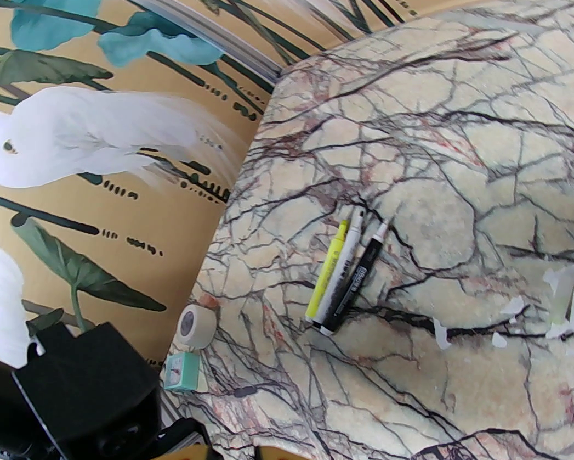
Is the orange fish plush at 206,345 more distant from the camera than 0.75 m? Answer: I can't answer that: there isn't an orange fish plush in the photo.
